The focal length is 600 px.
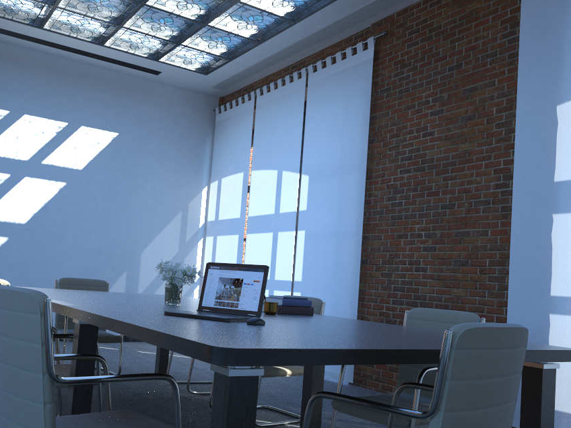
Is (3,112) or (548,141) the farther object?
(3,112)

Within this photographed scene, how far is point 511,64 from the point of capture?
204 inches

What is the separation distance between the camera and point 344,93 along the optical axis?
6.96m

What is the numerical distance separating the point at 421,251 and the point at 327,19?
2869 mm

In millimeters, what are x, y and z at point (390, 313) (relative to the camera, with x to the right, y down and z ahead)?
(1053, 999, 5974)

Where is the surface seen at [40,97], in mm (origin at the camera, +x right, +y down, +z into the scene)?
(-3402, -1611, 8330)

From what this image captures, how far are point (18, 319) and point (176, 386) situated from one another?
0.61 meters

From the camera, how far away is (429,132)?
5.87 meters

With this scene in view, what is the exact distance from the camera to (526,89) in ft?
16.2

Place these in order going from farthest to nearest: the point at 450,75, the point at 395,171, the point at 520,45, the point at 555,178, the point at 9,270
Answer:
the point at 9,270
the point at 395,171
the point at 450,75
the point at 520,45
the point at 555,178

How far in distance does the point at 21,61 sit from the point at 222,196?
3.35 meters

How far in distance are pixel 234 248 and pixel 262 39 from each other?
9.67 feet

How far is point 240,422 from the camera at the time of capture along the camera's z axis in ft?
5.67

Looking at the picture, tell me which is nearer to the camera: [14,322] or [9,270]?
[14,322]

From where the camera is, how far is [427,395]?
3.43m

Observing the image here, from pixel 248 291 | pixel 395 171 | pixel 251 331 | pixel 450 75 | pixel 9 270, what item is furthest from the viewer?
pixel 9 270

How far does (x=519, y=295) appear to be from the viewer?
4.71 meters

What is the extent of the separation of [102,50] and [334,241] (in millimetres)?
4205

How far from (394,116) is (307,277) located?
2.13 metres

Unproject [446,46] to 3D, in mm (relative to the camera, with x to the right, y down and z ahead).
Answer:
(1547, -1609, 5829)

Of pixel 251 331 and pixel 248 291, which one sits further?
pixel 248 291

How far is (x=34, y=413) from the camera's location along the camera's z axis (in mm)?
1903

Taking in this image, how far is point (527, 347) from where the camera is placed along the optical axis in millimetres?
2499
